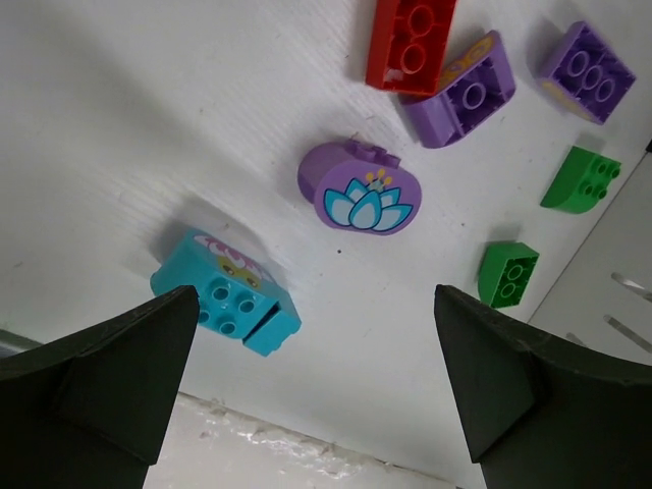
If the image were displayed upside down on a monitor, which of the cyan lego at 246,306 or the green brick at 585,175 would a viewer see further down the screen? The green brick.
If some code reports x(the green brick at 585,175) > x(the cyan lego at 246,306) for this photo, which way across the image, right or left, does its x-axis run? Right.
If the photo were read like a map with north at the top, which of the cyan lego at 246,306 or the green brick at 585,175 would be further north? The green brick.
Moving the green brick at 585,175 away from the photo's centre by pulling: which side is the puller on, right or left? Right.
